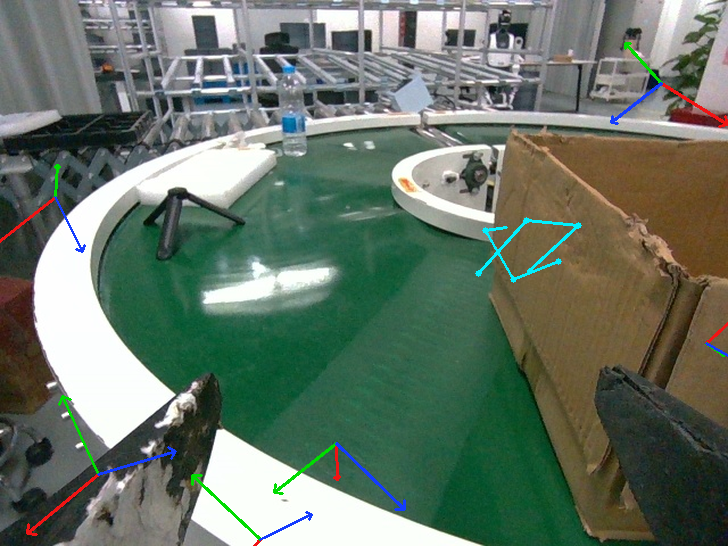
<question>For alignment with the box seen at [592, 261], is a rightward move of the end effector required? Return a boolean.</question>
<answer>true</answer>
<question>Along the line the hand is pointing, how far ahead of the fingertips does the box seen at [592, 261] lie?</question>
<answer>18.2 cm</answer>
